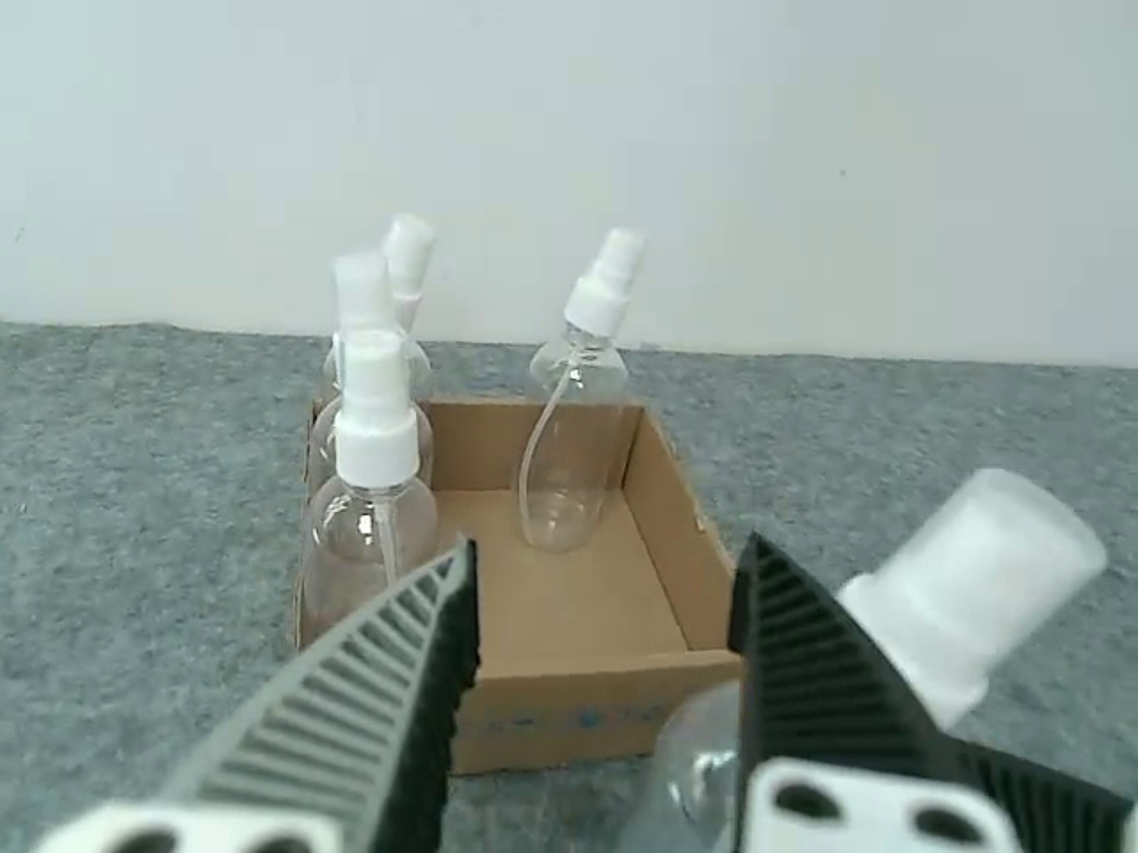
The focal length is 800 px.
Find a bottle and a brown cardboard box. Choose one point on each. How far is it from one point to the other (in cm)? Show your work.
Bottle: pixel (578, 374), depth: about 33.5 cm
Brown cardboard box: pixel (607, 631), depth: about 34.3 cm
Offset across the image: about 11.1 cm
Depth offset = 34.3 - 33.5 = 0.8 cm
Straight-line distance = sqrt(offset across the image^2 + depth offset^2) = sqrt(11.1^2 + 0.8^2) = 11.1 cm
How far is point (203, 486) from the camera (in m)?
0.379
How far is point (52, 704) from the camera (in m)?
0.278
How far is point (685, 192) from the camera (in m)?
0.506
